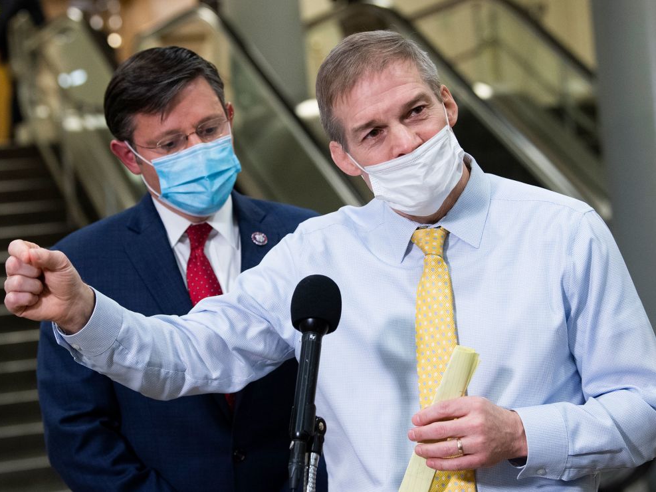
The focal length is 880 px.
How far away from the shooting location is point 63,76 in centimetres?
800

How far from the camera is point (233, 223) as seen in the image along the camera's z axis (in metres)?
2.79

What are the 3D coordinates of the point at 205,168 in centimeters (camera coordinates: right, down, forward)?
(-37, -23, 264)

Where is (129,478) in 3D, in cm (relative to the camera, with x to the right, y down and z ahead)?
(-54, 64, 241)

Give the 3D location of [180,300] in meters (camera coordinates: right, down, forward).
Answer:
(-0.43, 0.16, 2.55)

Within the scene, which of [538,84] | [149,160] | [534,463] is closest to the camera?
[534,463]

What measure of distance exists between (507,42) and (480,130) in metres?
2.84

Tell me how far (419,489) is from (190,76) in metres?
1.45

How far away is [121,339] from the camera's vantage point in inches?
73.9

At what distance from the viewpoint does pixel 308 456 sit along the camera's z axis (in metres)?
1.51

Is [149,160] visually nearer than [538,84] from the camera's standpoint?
Yes

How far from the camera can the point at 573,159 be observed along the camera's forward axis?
8.38 metres

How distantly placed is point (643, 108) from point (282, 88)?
9.19 ft

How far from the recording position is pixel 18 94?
33.8 ft

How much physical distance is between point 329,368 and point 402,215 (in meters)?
0.39

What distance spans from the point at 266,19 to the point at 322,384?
6.10 metres

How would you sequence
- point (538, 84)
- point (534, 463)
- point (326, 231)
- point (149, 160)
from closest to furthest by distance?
point (534, 463)
point (326, 231)
point (149, 160)
point (538, 84)

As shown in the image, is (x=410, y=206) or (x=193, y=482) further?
(x=193, y=482)

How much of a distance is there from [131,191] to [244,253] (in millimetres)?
3699

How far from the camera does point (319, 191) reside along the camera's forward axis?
219 inches

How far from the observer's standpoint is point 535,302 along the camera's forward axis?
181cm

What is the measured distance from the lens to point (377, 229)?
6.73 ft
